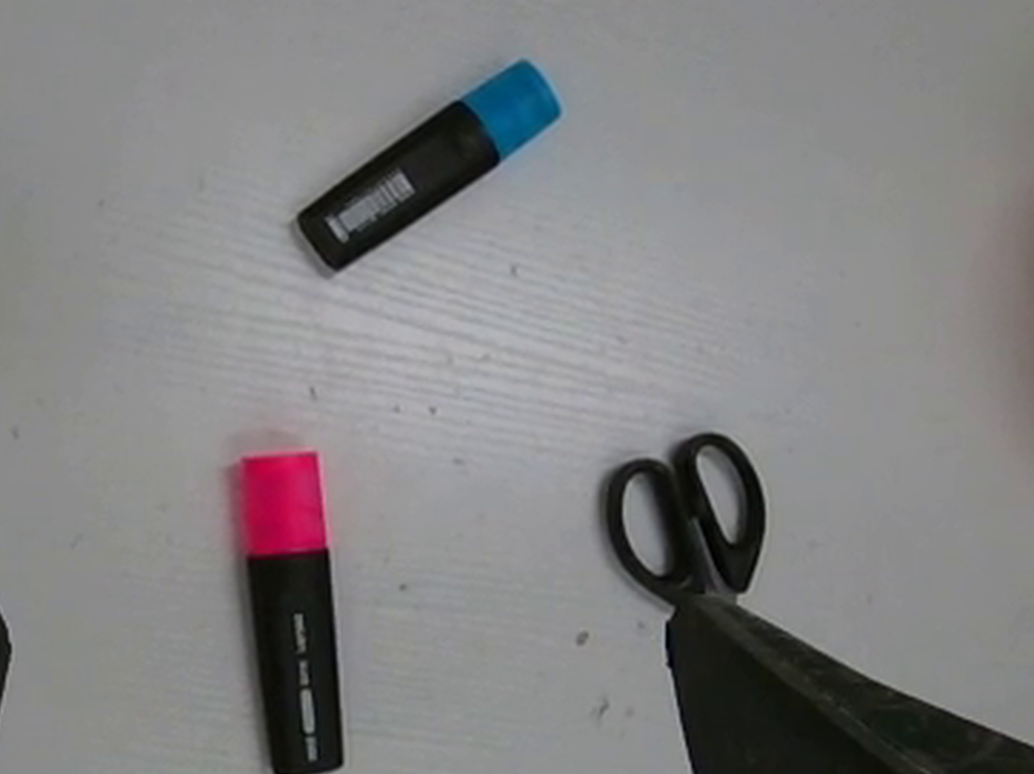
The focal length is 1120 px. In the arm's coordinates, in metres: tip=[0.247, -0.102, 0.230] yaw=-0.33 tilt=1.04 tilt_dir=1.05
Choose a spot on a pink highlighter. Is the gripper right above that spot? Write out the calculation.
Pink highlighter: pixel (289, 609)
Where the gripper would land: (158, 625)
Error right in the picture ~ 0.040 m
Error up in the picture ~ 0.004 m
Picture right, in the arm's axes = (cos(yaw), sin(yaw)) = (cos(-0.33), sin(-0.33)) = (0.946, -0.324)
Picture up, in the arm's axes = (-sin(yaw), cos(yaw)) = (0.324, 0.946)
Move = error right * picture right + error up * picture up = 0.040 * (0.946, -0.324) + 0.004 * (0.324, 0.946) = (0.039, -0.009) m
Goal = tip + move = (0.247, -0.102) + (0.039, -0.009) = (0.286, -0.111) m
Length of the move = sqrt(0.039**2 + (-0.009)**2) = 0.040 m
Lined up (within 0.02 m)? 0.040 >= 0.02, so no
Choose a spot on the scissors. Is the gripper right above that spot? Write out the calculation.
Scissors: pixel (686, 518)
Where the gripper would land: (158, 625)
Error right in the picture ~ 0.191 m
Error up in the picture ~ 0.037 m
Picture right, in the arm's axes = (cos(yaw), sin(yaw)) = (cos(-0.33), sin(-0.33)) = (0.946, -0.324)
Picture up, in the arm's axes = (-sin(yaw), cos(yaw)) = (0.324, 0.946)
Move = error right * picture right + error up * picture up = 0.191 * (0.946, -0.324) + 0.037 * (0.324, 0.946) = (0.193, -0.027) m
Goal = tip + move = (0.247, -0.102) + (0.193, -0.027) = (0.440, -0.129) m
Length of the move = sqrt(0.193**2 + (-0.027)**2) = 0.195 m
Lined up (within 0.02 m)? 0.195 >= 0.02, so no
